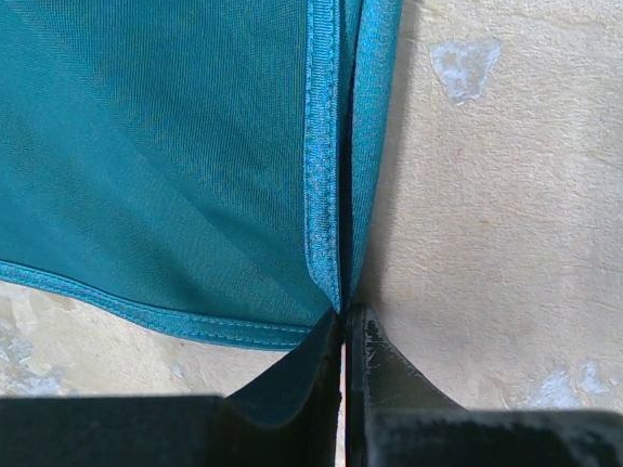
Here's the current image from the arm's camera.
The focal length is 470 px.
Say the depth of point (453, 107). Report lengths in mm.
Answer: 121 millimetres.
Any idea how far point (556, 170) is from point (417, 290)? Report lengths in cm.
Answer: Close to 5.5 centimetres.
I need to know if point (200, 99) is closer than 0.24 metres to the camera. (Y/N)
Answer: Y.
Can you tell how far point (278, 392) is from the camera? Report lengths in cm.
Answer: Roughly 8.4 centimetres.
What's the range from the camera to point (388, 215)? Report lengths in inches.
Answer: Close to 5.4 inches.
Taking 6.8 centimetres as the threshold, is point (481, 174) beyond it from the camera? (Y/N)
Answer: Y.
